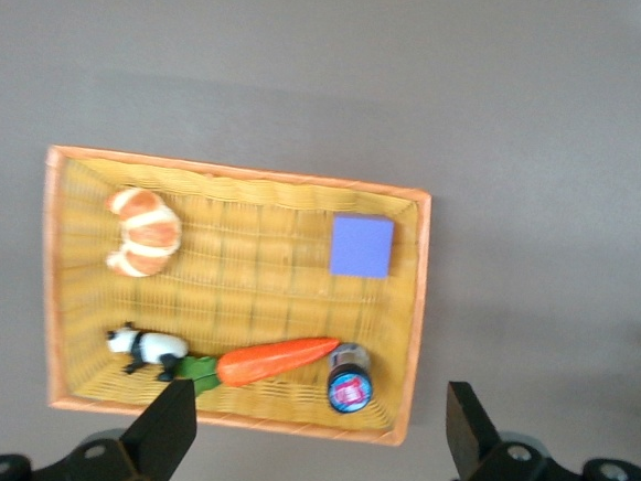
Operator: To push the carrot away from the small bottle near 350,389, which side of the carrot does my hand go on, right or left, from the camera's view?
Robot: Right
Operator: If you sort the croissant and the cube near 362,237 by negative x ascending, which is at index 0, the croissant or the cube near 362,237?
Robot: The cube
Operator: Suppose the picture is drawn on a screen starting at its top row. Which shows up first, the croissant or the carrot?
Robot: The croissant
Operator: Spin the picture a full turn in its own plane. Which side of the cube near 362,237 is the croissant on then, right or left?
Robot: Left
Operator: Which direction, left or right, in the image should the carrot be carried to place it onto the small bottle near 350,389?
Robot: Right
